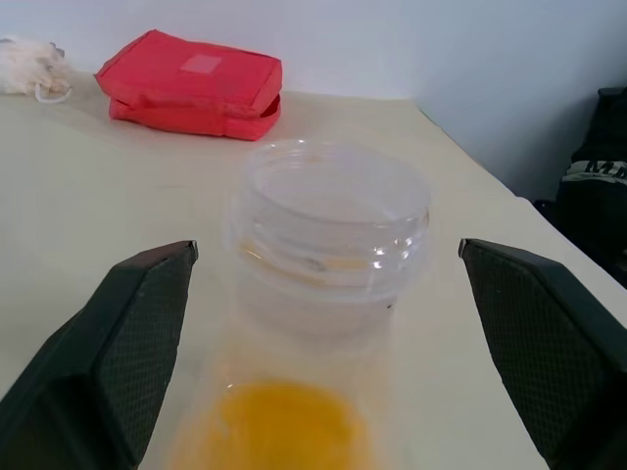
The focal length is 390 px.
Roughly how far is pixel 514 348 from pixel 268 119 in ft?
1.708

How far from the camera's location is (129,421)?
64 millimetres

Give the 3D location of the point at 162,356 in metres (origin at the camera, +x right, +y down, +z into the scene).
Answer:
(-0.029, 0.024, 0.077)

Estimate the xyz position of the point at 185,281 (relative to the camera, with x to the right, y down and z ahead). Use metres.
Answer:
(-0.030, 0.011, 0.095)

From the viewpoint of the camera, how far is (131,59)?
55.6 centimetres

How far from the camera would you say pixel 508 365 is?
0.080m

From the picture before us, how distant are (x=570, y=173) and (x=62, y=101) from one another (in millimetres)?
1009

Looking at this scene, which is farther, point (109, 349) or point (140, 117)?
point (140, 117)

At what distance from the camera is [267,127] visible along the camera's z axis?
563 mm

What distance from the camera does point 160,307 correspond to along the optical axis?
0.077 metres

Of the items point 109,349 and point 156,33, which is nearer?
point 109,349

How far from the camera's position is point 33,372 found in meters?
0.055

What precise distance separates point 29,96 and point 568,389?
73.1 centimetres

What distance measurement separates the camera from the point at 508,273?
0.264 feet

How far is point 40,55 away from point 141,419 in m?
0.698

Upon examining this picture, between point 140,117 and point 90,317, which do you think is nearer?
point 90,317

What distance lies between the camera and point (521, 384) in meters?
0.076

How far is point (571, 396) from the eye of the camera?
0.063 metres

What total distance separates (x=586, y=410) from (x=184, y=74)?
1.993ft

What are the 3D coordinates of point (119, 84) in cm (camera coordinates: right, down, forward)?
(-25.3, -20.2, 51.7)

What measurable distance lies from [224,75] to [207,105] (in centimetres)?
8.8
